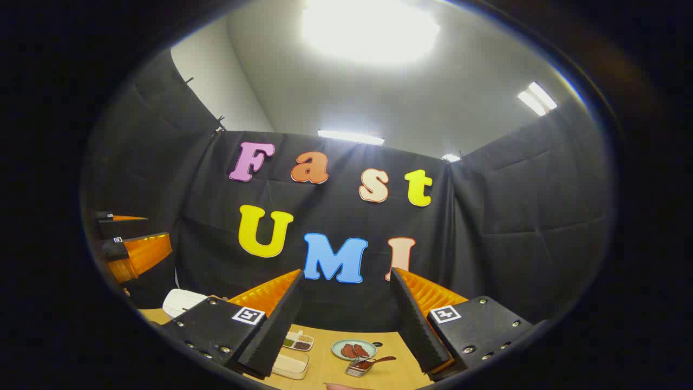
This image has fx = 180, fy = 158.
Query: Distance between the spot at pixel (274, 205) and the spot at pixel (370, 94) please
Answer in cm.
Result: around 234 cm
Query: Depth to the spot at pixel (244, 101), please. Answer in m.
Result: around 2.05 m
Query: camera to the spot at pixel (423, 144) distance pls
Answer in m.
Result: around 3.08 m
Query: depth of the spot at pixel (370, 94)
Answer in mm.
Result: around 2168 mm
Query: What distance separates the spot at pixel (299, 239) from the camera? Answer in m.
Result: around 0.88 m
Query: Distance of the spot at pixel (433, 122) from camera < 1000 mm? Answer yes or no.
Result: no
